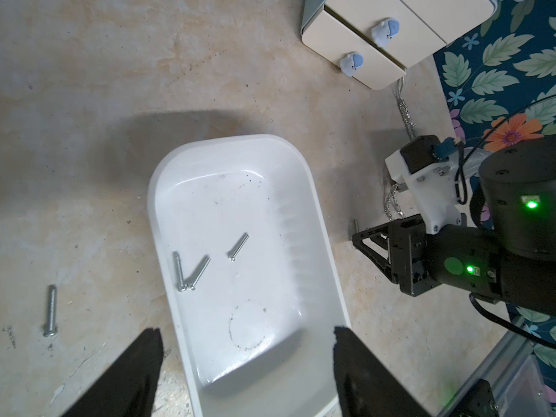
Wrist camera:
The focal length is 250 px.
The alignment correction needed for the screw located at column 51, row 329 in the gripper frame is 160 millimetres left and 88 millimetres down.
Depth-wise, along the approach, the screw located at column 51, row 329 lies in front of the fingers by 69 millimetres.
